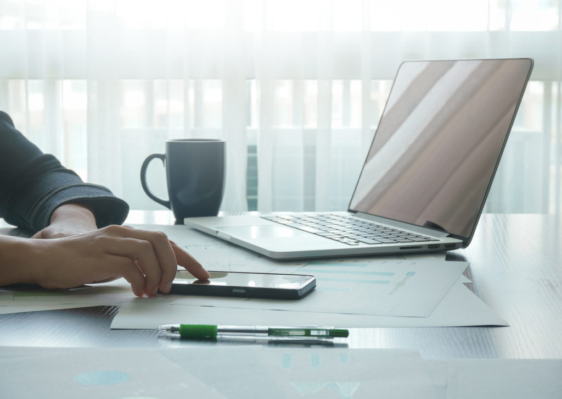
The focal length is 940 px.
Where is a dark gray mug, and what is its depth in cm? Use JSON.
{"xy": [191, 177], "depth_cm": 107.0}
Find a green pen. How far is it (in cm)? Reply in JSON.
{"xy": [252, 331], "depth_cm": 65.7}
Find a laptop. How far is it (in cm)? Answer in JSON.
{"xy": [406, 168], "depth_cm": 102.9}
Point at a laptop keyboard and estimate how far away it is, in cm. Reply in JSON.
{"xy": [347, 228], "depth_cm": 96.5}
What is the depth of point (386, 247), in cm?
87.2
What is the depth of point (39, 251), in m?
0.767
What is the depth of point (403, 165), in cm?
103.8
